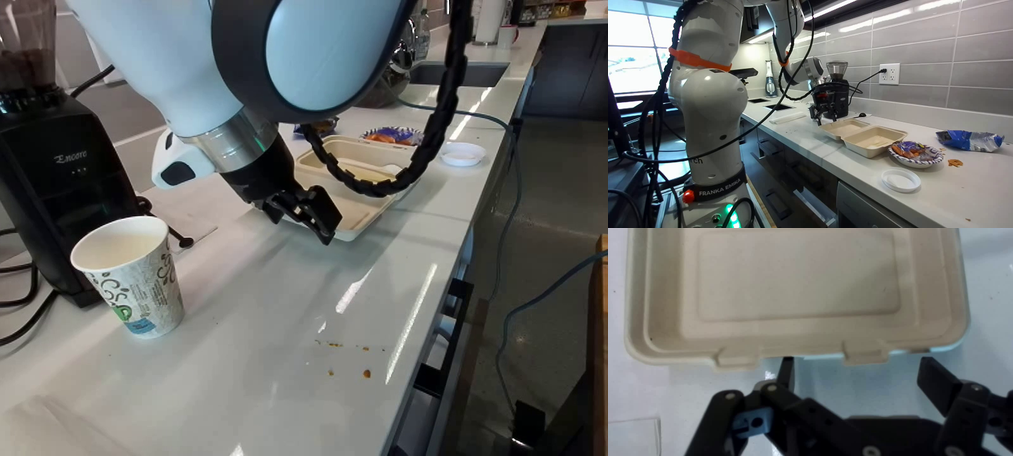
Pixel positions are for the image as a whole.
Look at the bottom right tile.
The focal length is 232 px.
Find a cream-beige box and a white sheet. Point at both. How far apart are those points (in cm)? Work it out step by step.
Cream-beige box: at (797, 275), depth ≈ 20.9 cm
White sheet: at (632, 436), depth ≈ 19.0 cm
Gap across the image ≈ 19.2 cm
Depth gap = 20.9 - 19.0 = 1.9 cm
Total distance = √(gap across the image² + depth gap²) = √(19.2² + 1.9²) = 19.3 cm
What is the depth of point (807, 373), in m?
0.199
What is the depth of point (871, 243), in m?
0.213
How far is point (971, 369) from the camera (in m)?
0.199
